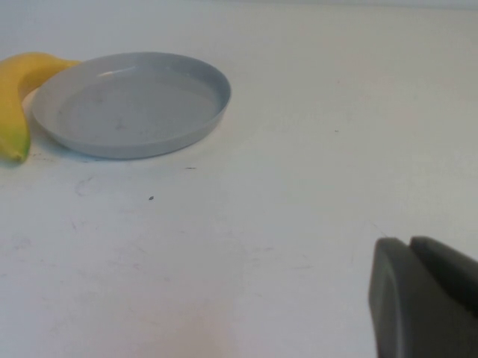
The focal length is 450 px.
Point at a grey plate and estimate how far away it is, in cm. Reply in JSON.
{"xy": [123, 106], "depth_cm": 44.7}
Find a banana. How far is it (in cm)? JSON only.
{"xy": [24, 72], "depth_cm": 43.7}
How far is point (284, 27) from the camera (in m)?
0.651
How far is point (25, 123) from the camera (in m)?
0.376
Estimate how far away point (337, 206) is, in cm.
34.5
